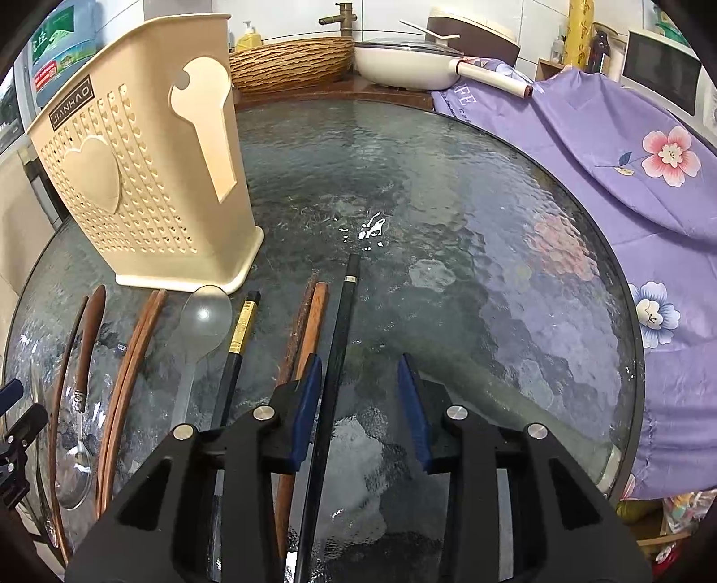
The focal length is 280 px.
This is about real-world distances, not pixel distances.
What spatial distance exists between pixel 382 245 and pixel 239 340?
0.112 metres

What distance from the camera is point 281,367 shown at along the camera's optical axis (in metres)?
0.134

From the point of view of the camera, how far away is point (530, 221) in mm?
214

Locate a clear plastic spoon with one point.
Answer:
[202,319]

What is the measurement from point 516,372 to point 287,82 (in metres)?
0.756

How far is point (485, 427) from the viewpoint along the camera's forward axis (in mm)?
67

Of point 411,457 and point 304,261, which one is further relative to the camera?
point 304,261

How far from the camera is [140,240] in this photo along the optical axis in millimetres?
130

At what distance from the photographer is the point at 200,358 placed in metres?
0.134

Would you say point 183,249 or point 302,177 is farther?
point 302,177

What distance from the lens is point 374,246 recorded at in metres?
0.188

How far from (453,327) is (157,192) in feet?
0.562

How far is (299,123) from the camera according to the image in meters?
0.369

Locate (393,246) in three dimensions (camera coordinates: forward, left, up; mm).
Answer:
(188, -24, 29)

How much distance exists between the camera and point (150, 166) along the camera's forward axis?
0.088 meters

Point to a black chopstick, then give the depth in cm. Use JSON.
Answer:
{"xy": [339, 332], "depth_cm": 14.6}

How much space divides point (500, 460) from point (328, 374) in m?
0.090

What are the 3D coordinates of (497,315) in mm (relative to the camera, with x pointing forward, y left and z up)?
(153, -85, -16)

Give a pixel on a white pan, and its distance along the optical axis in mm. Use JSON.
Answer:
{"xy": [403, 63], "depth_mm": 460}

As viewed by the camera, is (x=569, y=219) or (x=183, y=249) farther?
(x=569, y=219)

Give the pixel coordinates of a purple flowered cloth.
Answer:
(628,180)
